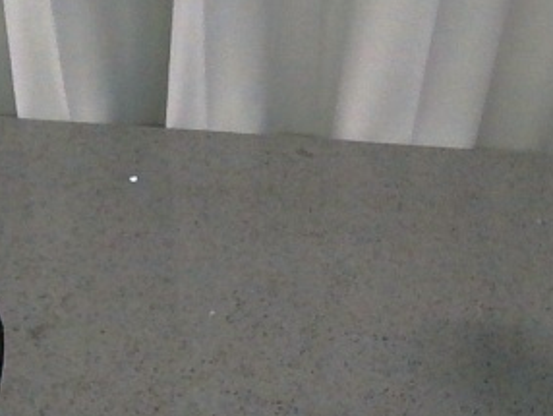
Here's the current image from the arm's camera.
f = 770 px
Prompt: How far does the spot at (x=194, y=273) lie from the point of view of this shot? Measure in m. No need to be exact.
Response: 0.52 metres

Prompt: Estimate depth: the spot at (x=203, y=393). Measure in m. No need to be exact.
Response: 0.43 metres

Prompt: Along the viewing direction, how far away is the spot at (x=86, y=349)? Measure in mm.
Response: 455 millimetres

